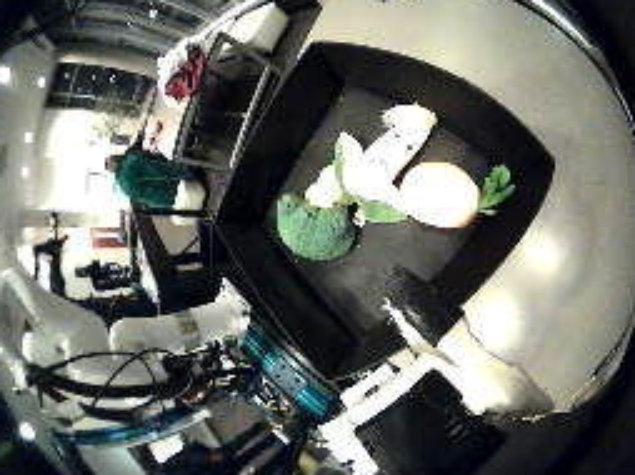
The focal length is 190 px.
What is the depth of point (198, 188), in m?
1.887
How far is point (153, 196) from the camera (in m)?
1.606
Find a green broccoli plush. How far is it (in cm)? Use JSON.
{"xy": [321, 233], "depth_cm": 28.8}
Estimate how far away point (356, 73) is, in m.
0.270
